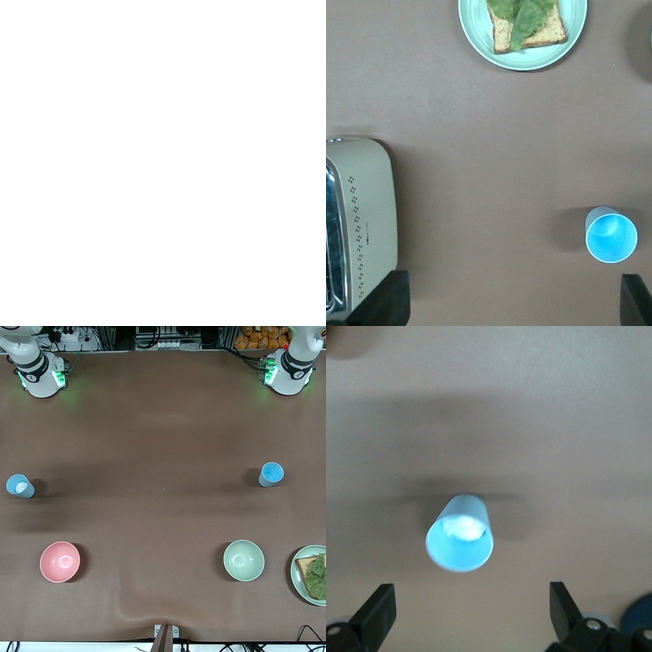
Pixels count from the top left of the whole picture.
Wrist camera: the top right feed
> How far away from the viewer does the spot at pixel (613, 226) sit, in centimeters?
Depth: 56.9 centimeters.
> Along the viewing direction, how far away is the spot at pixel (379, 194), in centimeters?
The spot at pixel (379, 194) sits about 56.5 centimeters away.
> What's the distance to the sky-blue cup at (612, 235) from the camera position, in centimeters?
The depth is 56.7 centimeters.
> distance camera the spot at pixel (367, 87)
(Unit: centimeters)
It's roughly 62.2 centimeters from the lens.
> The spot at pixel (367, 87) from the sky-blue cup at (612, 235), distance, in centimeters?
About 47.2 centimeters.
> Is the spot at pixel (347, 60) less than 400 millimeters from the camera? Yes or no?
no
